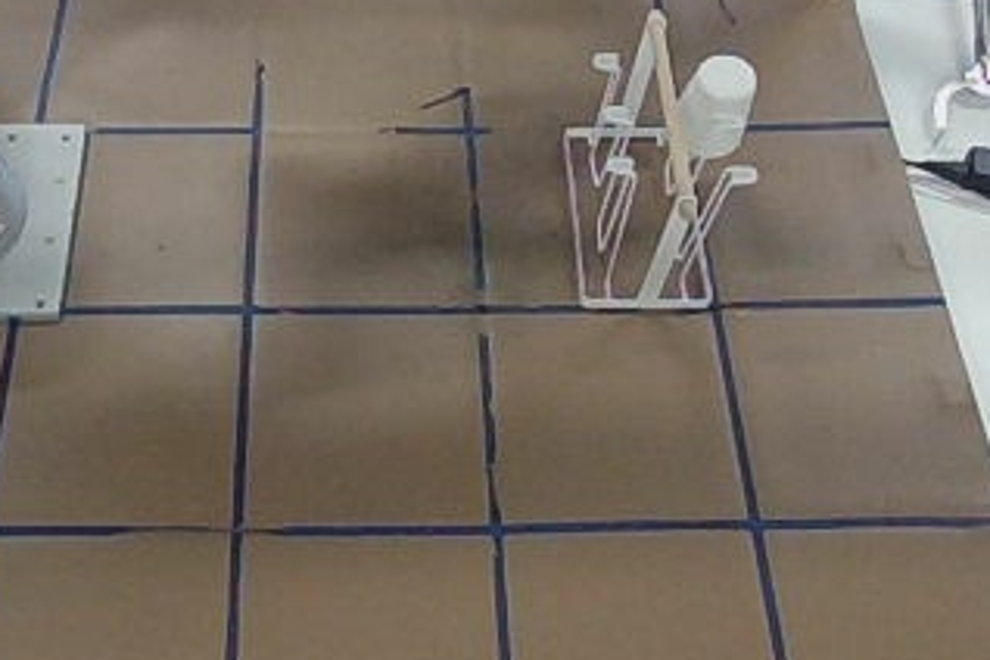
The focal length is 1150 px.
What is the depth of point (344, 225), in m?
1.235
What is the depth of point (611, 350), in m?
1.154
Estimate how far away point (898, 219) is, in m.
1.232
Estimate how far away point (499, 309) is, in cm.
118.1
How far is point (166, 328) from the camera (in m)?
1.174
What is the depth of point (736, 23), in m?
1.379
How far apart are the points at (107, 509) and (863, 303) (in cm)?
78.5
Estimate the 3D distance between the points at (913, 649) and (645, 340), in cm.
36.8
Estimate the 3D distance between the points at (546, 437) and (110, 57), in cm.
68.4
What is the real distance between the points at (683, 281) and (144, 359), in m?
0.557
